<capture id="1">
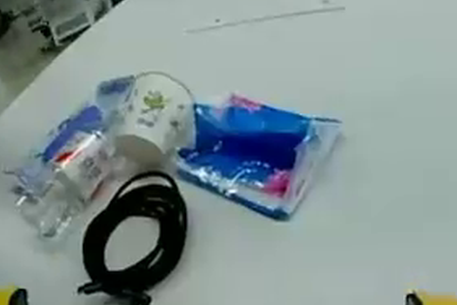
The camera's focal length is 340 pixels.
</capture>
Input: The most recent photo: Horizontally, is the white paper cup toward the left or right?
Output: left
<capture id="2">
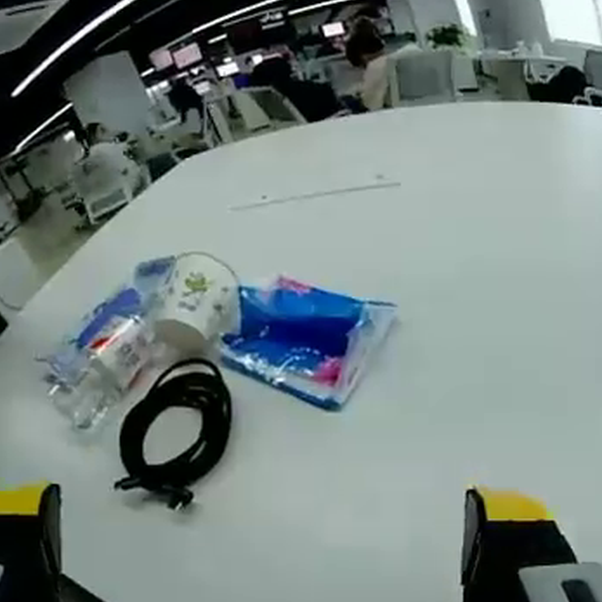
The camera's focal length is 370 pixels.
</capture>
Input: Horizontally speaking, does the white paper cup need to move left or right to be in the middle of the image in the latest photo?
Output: right
